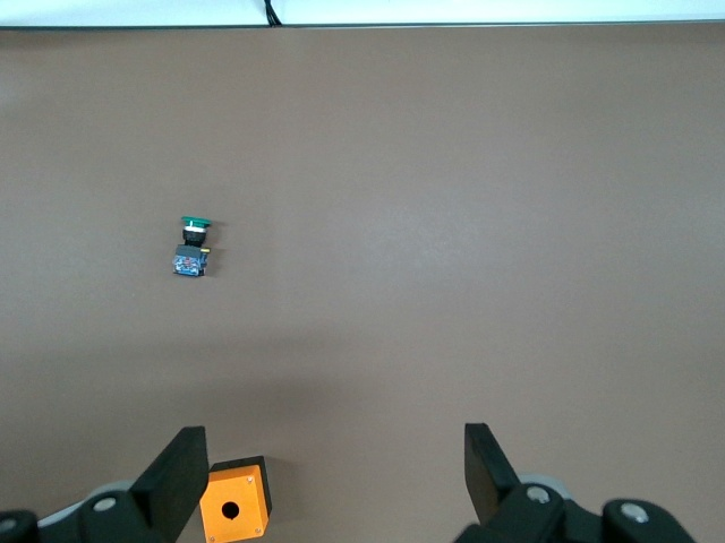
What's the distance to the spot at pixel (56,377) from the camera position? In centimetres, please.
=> about 60.1 cm
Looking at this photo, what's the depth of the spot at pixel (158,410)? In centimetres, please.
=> about 60.4 cm
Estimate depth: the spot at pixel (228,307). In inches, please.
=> about 23.9 in
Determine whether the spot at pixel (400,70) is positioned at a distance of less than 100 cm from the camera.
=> yes
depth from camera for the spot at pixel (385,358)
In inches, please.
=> about 24.1 in
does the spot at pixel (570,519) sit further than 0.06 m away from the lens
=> yes
